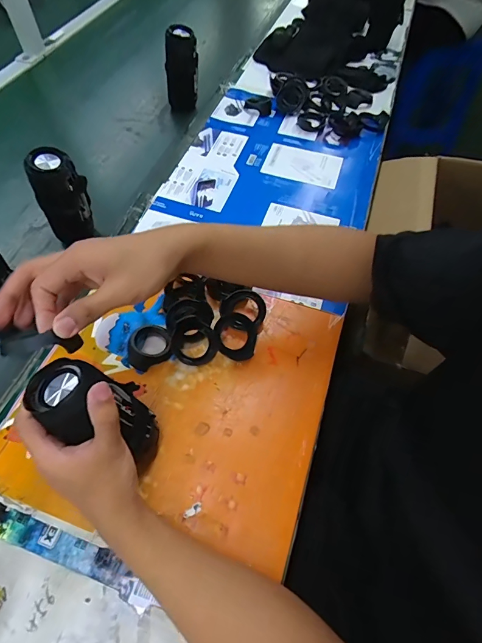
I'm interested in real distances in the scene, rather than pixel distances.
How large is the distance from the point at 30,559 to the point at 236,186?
0.640m

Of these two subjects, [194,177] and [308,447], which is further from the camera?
[194,177]

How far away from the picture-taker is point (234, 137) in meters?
0.789

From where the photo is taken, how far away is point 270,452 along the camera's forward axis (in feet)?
1.494

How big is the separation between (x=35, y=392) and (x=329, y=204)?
1.877 feet

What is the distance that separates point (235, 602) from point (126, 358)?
308 millimetres

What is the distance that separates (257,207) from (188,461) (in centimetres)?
46.6

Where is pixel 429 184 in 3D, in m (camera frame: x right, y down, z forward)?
(0.490, -0.357, 0.962)

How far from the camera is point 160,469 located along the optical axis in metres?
0.439

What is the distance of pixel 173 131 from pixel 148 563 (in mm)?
847

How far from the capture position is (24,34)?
37.74 inches

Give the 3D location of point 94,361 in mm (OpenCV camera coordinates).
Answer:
(-204, 55, 515)

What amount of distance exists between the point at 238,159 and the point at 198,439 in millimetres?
563

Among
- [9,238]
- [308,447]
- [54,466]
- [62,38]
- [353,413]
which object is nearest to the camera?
[54,466]

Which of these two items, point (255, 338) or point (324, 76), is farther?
point (324, 76)

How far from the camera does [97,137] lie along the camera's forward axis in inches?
45.29

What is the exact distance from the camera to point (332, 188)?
71.5cm

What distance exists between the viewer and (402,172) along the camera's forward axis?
92.7cm

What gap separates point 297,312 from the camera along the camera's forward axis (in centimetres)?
56.3

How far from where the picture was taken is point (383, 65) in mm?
966

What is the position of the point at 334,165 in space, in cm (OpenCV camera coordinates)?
(18.7, -31.4, 74.2)

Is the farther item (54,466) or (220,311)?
(220,311)

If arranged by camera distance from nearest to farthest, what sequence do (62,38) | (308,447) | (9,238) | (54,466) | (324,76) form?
(54,466) → (308,447) → (9,238) → (324,76) → (62,38)
